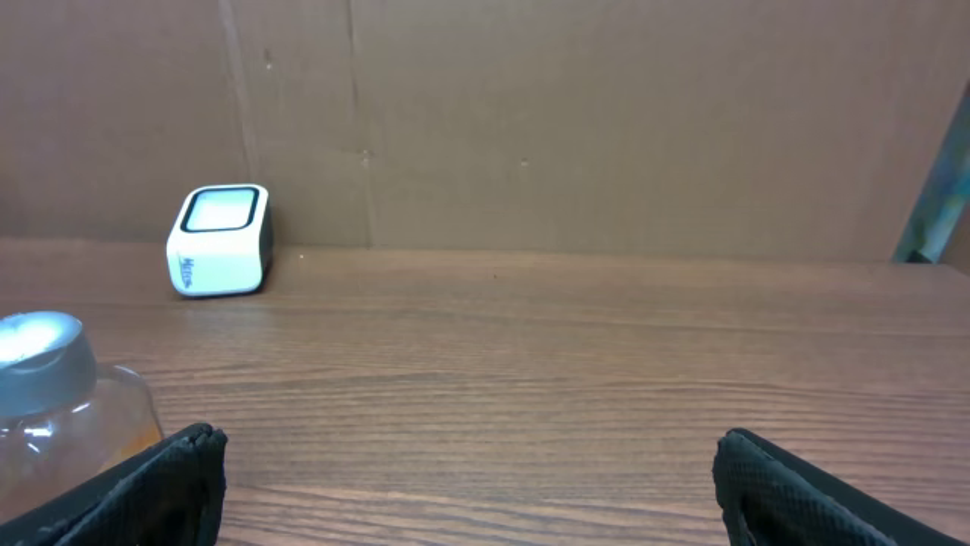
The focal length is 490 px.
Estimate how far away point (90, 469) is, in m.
0.179
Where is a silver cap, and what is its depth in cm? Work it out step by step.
Location: (49, 366)
Opposite edges: (48, 311), (48, 410)
Span in the image = 410 - 311 = 99 px
Physical span ≈ 3.5 cm
Depth = focal length · physical span / span in the image = 490 · 3.5 / 99 = 17.3 cm
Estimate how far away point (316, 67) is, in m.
0.557
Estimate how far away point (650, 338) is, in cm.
45.5
